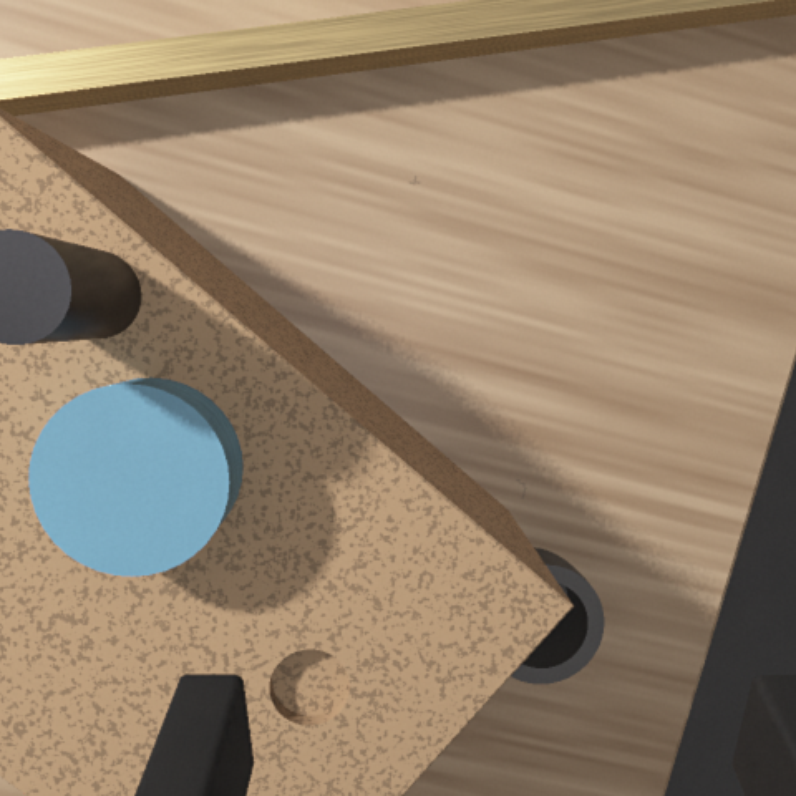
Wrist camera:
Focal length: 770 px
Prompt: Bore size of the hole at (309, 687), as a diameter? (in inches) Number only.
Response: 0.6

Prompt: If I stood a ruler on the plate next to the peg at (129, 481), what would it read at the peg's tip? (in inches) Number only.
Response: 0.5

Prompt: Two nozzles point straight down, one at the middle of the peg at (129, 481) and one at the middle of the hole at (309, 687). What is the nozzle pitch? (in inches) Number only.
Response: 2.1

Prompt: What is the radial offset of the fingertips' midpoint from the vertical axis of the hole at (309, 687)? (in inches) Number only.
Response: 1.3

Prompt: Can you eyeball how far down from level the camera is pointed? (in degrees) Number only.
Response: 84

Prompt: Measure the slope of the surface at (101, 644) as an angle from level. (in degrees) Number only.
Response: 0

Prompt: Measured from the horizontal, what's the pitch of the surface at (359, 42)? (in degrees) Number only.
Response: 0

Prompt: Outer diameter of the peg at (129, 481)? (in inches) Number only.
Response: 1.3

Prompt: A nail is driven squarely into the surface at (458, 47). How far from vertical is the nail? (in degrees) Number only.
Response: 88

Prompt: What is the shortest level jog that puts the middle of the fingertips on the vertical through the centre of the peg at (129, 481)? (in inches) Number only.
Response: 2.6

